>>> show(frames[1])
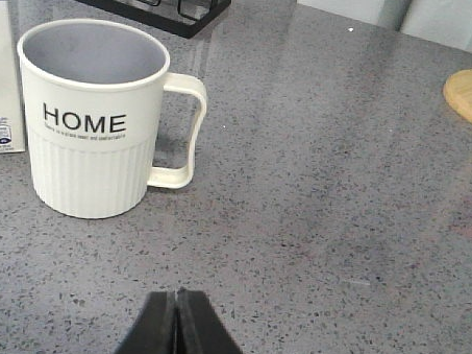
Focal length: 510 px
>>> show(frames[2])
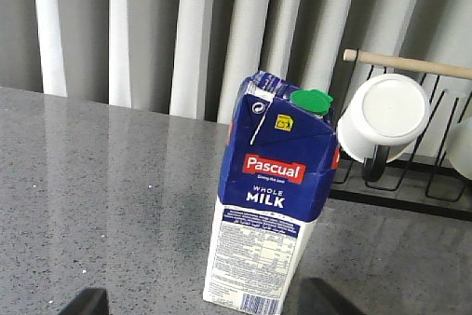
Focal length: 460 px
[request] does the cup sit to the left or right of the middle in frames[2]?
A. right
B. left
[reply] A. right
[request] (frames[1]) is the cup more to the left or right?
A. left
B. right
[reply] A. left
